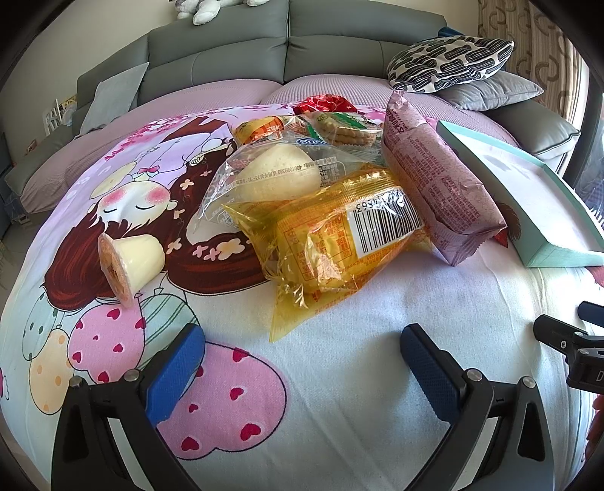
Question: Find the distance between the pink swiss-roll packet at x=438, y=182 and the camera. (in millimeters)
Answer: 97 millimeters.

Question: Could you check which is nearer to the camera, the spot at pixel x=343, y=454 or the pale bun at x=276, y=180?
Answer: The spot at pixel x=343, y=454.

Question: distance camera the pudding cup at x=127, y=261
(in millimeters)
Answer: 101 millimeters.

Question: How far off is the yellow packet at x=339, y=241 from the pale bun at x=276, y=180? (in millimeters)
Answer: 51 millimeters.

Question: Out of the spot at pixel x=225, y=203 and the yellow packet at x=339, y=241, which is closer in?
Answer: The yellow packet at x=339, y=241.

Question: Along the viewing direction, how far away is the spot at pixel x=105, y=249? (in millimeters)
Answer: 99 millimeters.

Question: How do the spot at pixel x=252, y=406 and the spot at pixel x=256, y=303 compare, which is closer to the camera?
Answer: The spot at pixel x=252, y=406.

Question: depth of the spot at pixel x=355, y=234
(in millimeters)
Answer: 96 millimeters.

